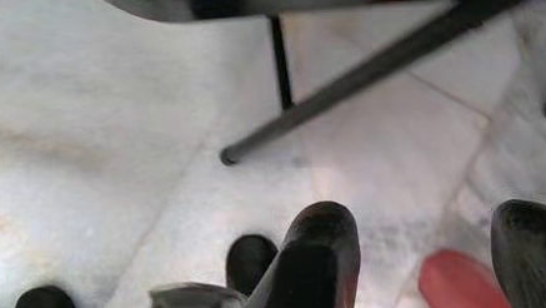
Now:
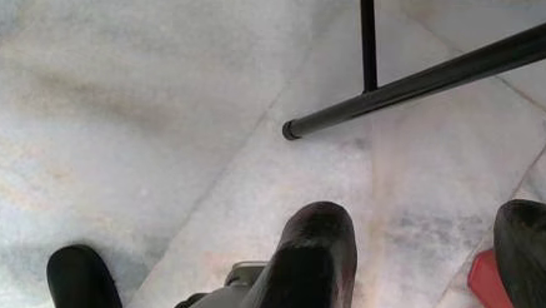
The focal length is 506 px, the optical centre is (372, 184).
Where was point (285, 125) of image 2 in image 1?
[222, 152]
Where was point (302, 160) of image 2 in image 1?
[244, 184]
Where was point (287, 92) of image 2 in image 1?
[222, 119]
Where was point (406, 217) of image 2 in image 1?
hidden
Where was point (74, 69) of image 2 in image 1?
[7, 119]
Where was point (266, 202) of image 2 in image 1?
[212, 229]
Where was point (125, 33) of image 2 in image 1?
[56, 78]
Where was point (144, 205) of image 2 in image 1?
[90, 246]
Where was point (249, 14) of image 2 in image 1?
[177, 48]
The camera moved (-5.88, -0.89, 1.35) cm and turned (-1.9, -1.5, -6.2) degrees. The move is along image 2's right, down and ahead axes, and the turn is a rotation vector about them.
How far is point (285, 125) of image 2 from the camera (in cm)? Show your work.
Match in image 1: (222, 152)
Lens distortion: small
Corrected for the turn = (222, 152) rotated by (1.9, 1.5, 6.2) degrees = (241, 120)
Parallax in x = 241 − 285 = -44 px
Pixels from centre = 241 − 372 = -131 px
Depth = (focal length × move right − pixels from centre × move ahead) / parallax = (506 × (-5.88) − (-131) × 1.35) / (-44) = (-2975.28 − (-176.85)) / (-44) = -2798.43 / (-44) = 63.6 cm
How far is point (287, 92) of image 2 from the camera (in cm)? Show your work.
Match in image 1: (222, 119)
Lens distortion: small
Corrected for the turn = (222, 119) rotated by (1.9, 1.5, 6.2) degrees = (244, 87)
Parallax in x = 244 − 287 = -43 px
Pixels from centre = 244 − 372 = -128 px
Depth = (focal length × move right − pixels from centre × move ahead) / parallax = (506 × (-5.88) − (-128) × 1.35) / (-43) = (-2975.28 − (-172.8)) / (-43) = -2802.48 / (-43) = 65.2 cm
